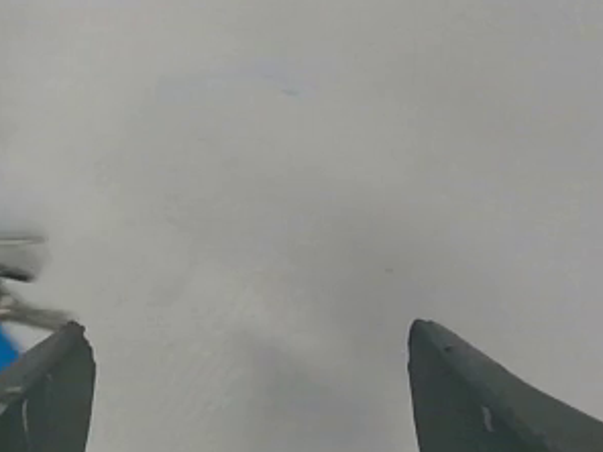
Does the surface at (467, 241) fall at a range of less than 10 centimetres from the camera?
No

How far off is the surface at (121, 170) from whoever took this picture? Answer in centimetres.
About 31 centimetres

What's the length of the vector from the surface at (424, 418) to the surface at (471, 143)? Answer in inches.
About 7 inches

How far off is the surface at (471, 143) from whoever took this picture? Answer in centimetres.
About 30 centimetres

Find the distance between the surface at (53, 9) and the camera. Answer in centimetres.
About 32 centimetres

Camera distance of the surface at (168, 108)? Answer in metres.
About 0.31 metres

